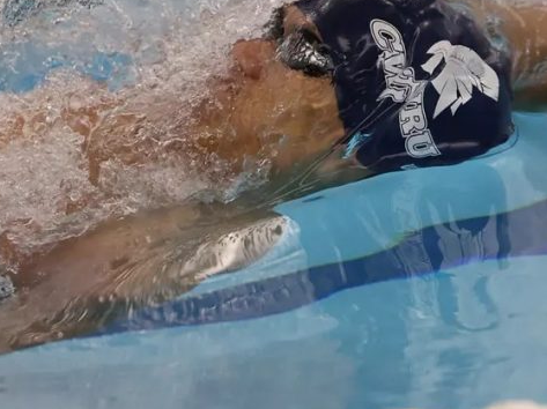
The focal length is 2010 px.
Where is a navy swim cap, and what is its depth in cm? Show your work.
Position in the image: (405, 76)
Endpoints: (300, 1), (504, 140)
Size in pixels = sqrt((504 - 300)^2 + (140 - 1)^2) = 247 px
Physical size ≈ 20.0 cm
Distance = focal length * physical size / size in pixels = 2010 * 20.0 / 247 = 162.8 cm
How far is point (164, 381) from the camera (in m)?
1.476
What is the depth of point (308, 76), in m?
1.619
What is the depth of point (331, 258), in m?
1.700
